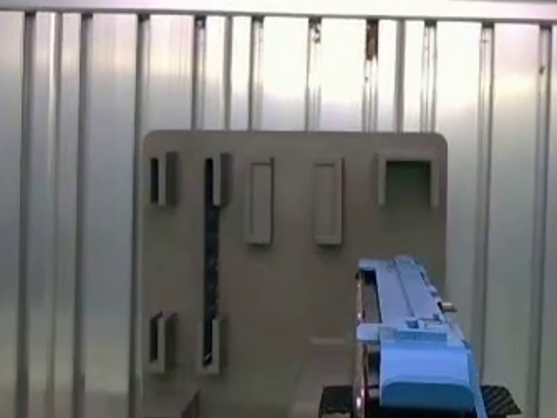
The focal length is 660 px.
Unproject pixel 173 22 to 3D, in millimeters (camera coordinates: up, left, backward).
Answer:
(130, 73, -462)

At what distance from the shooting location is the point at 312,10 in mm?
448

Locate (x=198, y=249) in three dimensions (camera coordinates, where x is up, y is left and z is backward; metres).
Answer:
(-0.027, 0.053, -0.463)

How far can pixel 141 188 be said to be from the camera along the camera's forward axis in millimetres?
475

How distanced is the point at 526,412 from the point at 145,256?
286 mm

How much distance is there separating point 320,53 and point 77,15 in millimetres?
172

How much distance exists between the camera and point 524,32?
0.429 m

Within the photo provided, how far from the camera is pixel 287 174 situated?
0.450 metres

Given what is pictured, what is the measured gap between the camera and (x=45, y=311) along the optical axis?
49.3cm

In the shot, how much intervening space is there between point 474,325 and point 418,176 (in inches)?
4.40

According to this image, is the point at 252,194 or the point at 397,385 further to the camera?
the point at 252,194

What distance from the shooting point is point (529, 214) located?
0.439 meters

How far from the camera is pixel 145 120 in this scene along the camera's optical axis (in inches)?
18.65

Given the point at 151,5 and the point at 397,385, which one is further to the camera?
the point at 151,5

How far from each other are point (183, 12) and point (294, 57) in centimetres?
8.4

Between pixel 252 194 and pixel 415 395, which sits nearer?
pixel 415 395

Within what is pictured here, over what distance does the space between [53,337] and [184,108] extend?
0.613 feet

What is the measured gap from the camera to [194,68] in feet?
1.527

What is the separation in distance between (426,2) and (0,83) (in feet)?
0.996

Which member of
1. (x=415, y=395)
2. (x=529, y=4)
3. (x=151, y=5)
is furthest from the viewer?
(x=151, y=5)

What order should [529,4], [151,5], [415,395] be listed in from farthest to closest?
[151,5]
[529,4]
[415,395]

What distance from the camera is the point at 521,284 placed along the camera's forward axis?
0.443 meters

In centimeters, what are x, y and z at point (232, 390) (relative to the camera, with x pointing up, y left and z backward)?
(-12.4, 3.0, -47.0)
